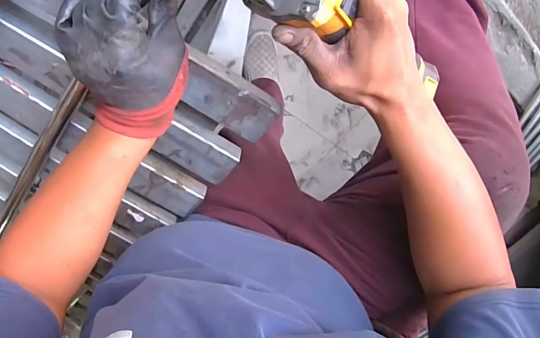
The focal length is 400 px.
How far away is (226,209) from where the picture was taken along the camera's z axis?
56.4 centimetres

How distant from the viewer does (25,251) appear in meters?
0.308

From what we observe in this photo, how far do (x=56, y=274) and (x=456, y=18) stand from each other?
71.4 cm

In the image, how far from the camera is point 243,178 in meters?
0.648

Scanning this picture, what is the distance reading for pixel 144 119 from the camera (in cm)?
34.8

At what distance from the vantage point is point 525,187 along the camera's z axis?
1.382 feet

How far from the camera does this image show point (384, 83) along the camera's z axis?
32.7cm

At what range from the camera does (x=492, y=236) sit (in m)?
0.356

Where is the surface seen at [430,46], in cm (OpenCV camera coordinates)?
(27.6, -18.7, 59.6)

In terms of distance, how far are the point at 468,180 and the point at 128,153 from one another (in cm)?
33.4

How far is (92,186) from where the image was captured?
343 millimetres

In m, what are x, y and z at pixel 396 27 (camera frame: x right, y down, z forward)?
(0.108, -0.108, 0.295)

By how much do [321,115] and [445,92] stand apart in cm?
92.0

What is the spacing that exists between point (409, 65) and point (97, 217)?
1.054ft

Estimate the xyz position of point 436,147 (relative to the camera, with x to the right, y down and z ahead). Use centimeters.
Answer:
(15.8, -1.5, 34.8)

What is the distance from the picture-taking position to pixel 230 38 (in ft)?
1.728
